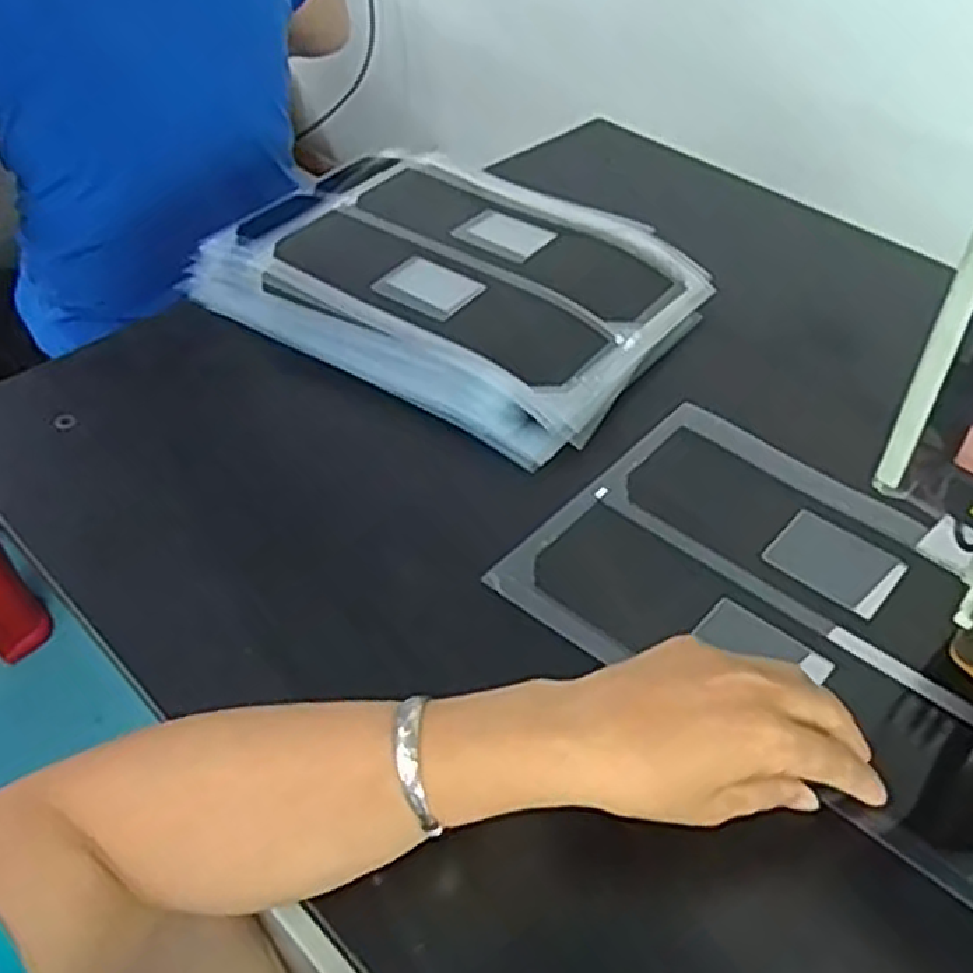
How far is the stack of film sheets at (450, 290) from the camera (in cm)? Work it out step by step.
Edge pixels: (212, 235), (597, 429)
Actual size ≈ 32.8 cm
Size in pixels = √((597 − 212)² + (429 − 235)²) = 431 px
Focal length ≈ 940 px
Distance from the camera = focal length × actual size / size in pixels = 940 × 32.8 / 431 = 71.5 cm
